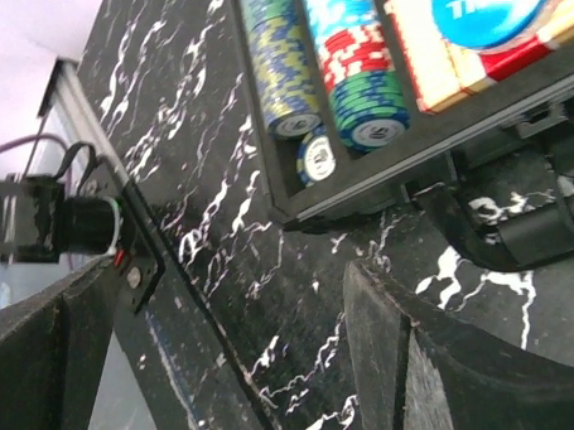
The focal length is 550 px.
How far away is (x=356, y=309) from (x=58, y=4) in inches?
27.93

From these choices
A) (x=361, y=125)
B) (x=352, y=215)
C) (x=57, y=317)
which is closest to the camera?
(x=57, y=317)

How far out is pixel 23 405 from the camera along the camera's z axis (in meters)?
0.087

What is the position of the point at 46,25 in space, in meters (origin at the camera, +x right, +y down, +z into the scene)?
(-0.321, -0.252, 0.703)

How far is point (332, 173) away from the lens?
1.005ft

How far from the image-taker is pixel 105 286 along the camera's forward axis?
0.138 meters

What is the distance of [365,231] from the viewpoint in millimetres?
349

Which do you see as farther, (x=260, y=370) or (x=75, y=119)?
(x=75, y=119)

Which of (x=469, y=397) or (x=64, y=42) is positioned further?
(x=64, y=42)

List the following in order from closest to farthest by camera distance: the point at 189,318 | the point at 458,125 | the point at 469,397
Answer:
the point at 469,397, the point at 458,125, the point at 189,318

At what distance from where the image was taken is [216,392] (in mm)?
446

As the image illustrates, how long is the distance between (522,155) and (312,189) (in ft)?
0.365

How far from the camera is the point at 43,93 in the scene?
2.506 feet

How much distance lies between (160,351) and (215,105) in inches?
9.09

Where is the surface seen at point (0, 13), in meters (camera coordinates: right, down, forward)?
(-0.362, -0.255, 0.662)

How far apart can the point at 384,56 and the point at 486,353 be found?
22.6cm

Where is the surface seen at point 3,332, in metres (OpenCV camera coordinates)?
(-0.047, 0.020, 0.089)

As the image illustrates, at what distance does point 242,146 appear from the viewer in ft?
1.460

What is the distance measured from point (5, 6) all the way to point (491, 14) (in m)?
0.647

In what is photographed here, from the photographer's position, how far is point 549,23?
218 mm

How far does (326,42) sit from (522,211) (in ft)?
0.437

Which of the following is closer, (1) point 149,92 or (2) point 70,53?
(1) point 149,92

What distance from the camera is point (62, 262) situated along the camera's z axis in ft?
2.174
